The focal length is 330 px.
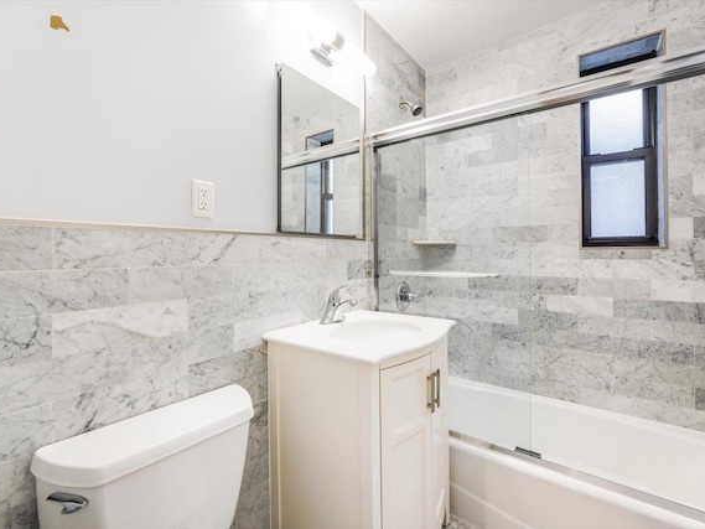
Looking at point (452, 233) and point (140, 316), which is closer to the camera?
point (140, 316)

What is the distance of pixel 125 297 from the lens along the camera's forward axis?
2.83ft

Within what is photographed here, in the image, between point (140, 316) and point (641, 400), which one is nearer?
point (140, 316)

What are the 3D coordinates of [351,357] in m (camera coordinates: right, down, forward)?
(0.00, 0.27, 0.97)

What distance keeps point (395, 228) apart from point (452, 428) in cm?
104

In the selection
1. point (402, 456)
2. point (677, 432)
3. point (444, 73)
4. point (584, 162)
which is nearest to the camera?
point (402, 456)

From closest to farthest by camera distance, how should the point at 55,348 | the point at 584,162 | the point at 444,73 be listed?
the point at 55,348 → the point at 584,162 → the point at 444,73

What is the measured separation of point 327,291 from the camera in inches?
58.9

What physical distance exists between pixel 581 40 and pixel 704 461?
2190 millimetres

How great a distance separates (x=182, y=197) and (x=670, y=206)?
2178 millimetres

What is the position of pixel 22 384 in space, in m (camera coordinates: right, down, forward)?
(-0.70, 0.25, 0.72)

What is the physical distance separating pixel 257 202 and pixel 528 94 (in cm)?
116

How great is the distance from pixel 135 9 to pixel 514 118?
1436 millimetres

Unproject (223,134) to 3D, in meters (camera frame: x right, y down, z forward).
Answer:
(-0.42, -0.42, 1.09)

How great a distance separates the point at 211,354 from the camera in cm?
105

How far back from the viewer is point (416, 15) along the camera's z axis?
1.86 meters

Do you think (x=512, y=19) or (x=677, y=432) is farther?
(x=512, y=19)

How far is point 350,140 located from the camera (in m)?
1.69

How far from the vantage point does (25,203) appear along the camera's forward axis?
2.37 ft

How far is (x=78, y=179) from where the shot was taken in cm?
79

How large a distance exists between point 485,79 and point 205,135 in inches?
76.5

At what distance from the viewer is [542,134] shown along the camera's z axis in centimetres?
191

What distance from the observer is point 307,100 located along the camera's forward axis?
1.40m
